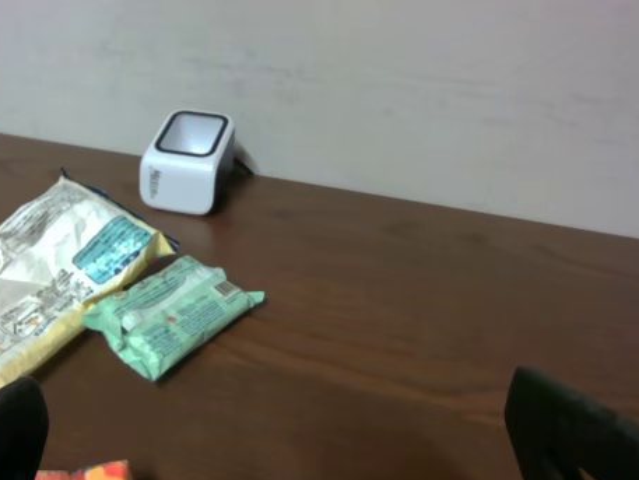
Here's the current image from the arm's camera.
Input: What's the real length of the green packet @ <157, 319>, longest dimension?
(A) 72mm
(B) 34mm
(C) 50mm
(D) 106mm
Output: (D) 106mm
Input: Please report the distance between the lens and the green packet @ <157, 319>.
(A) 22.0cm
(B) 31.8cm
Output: (B) 31.8cm
